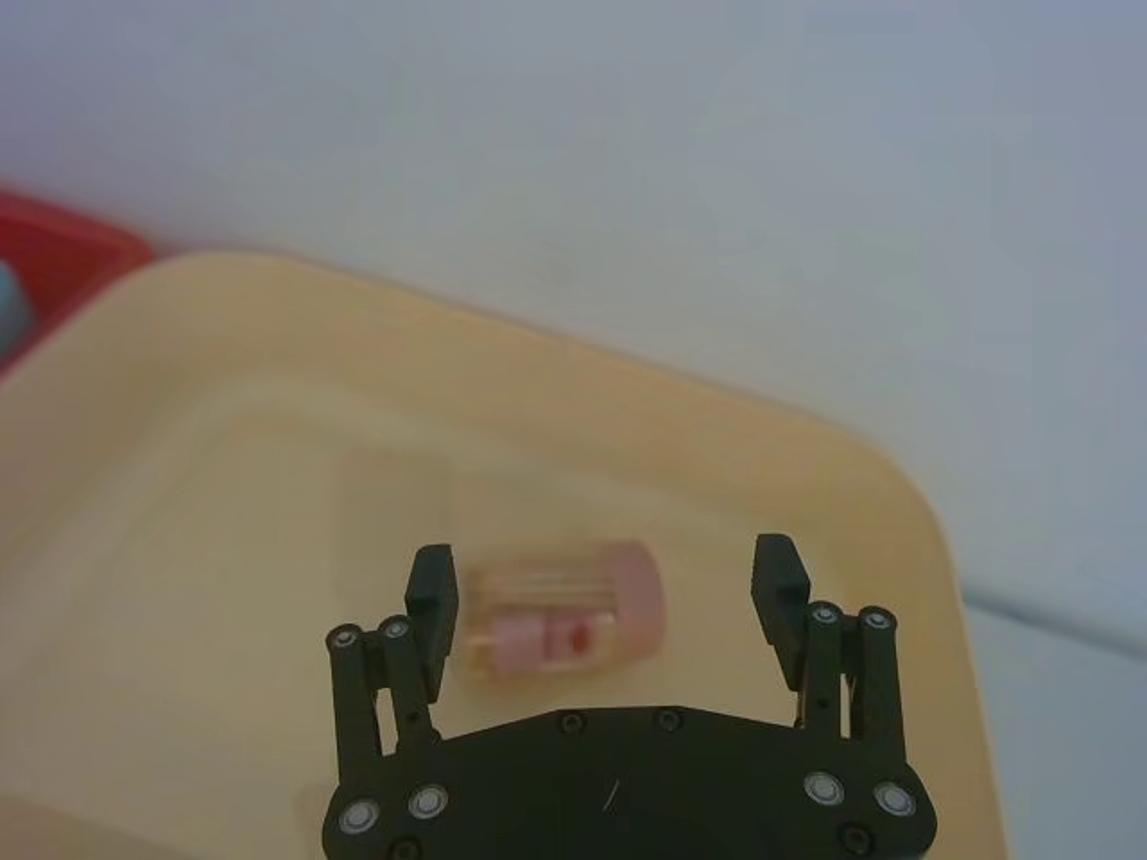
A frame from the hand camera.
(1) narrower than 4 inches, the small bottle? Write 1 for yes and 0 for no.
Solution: 1
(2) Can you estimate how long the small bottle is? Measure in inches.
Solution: 3.3 inches
